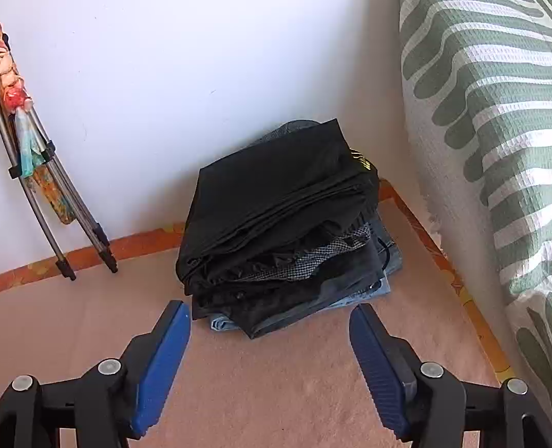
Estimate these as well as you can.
Would you say the point at 475,110 sits under 10 cm away from the camera?
A) Yes B) No
=> B
Estimate how far from the lens the point at 323,334 is.
A) 34.3 cm B) 23.6 cm C) 16.2 cm
=> A
How much distance lies between the point at 395,176 and the point at 443,340, point to point?
A) 251.9 cm B) 69.1 cm C) 36.2 cm D) 132.0 cm
=> C
how far away is the point at 356,272 from the camera in this shot
A) 56.8 cm B) 19.0 cm C) 32.8 cm D) 98.4 cm
=> C
Camera distance of the point at 396,193?
A) 99.7 cm B) 53.7 cm
=> B
Depth ordering question: the point at 443,340 in front of the point at 395,176 relative to the camera?
A) Yes B) No
=> A
